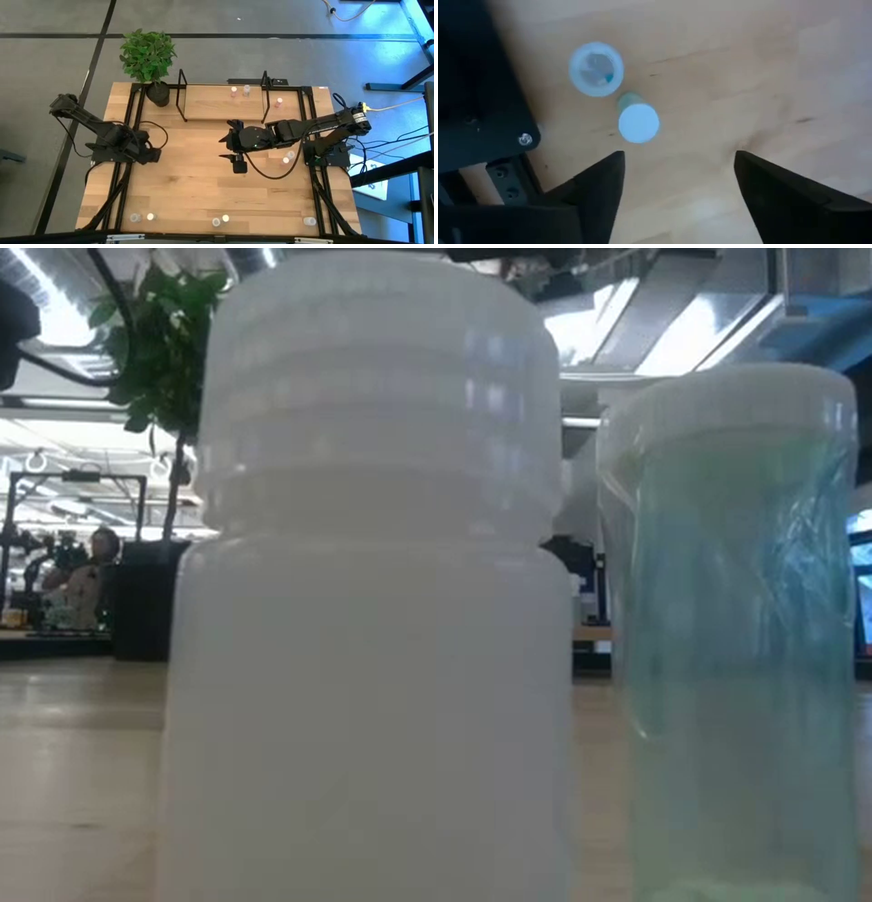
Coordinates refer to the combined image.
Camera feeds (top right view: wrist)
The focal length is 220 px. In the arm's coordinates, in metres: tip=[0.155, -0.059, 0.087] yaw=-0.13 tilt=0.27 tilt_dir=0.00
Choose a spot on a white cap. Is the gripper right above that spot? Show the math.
White cap: pixel (638, 123)
Going straight down, the gripper lands at: (656, 134)
Gap right in the picture ≈ -0.012 m
Gap up in the picture ≈ 0.008 m
Picture right, in the arm's axes = (cos(yaw), sin(yaw)) = (cos(-0.13), sin(-0.13)) = (0.992, -0.130)
Picture up, in the arm's axes = (-sin(yaw), cos(yaw)) = (0.130, 0.992)
Move = gap right × picture right + gap up × picture up = -0.012 × (0.992, -0.130) + 0.008 × (0.130, 0.992) = (-0.011, 0.009) m
Target = tip + move = (0.155, -0.059) + (-0.011, 0.009) = (0.144, -0.050) m
Length of the move = √((-0.011)² + 0.009²) = 0.014 m
Lined up (within 0.02 m)? 0.014 < 0.02, so yes
